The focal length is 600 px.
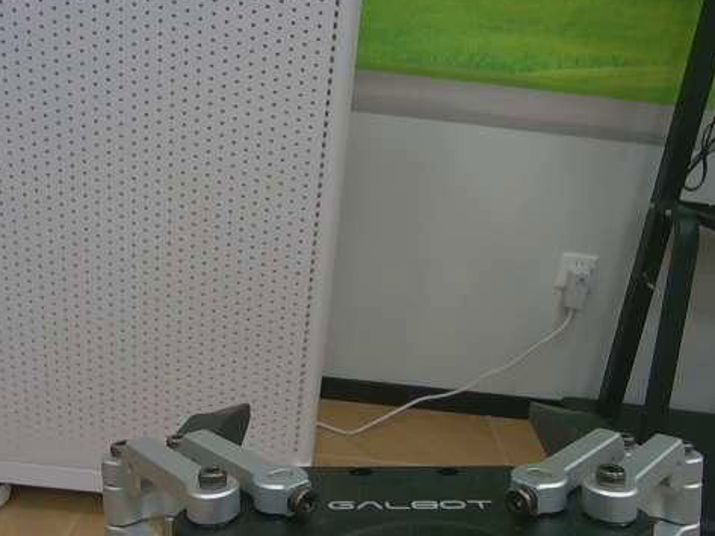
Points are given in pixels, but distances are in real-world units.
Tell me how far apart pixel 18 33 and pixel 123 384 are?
51.6 cm

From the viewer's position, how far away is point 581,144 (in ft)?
4.236

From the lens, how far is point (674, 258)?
1.106 meters

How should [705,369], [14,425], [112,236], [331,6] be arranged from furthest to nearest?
1. [705,369]
2. [14,425]
3. [112,236]
4. [331,6]

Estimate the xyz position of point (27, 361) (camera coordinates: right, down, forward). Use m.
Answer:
(-0.510, 0.145, 0.917)

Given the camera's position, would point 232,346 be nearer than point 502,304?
Yes

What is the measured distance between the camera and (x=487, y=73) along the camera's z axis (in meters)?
1.251

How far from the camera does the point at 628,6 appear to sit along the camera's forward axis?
47.59 inches

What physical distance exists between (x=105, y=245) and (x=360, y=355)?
73.9 cm

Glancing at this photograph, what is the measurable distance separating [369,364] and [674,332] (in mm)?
676

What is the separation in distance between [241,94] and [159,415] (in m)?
0.515

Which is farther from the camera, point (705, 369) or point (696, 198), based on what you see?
point (705, 369)

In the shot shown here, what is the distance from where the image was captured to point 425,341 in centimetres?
143.7

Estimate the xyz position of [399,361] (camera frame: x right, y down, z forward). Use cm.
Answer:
(10.4, 23.0, 145.3)

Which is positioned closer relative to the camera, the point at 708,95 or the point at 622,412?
the point at 708,95

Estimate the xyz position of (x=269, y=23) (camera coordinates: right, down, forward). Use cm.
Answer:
(-11.3, -31.6, 77.1)

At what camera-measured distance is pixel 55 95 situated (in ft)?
2.623

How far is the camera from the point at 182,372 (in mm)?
920

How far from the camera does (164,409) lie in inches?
37.00

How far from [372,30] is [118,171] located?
642mm

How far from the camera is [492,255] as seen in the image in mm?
1370

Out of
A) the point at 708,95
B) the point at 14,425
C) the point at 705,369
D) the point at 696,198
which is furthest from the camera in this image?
the point at 705,369

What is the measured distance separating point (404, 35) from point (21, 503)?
3.730ft
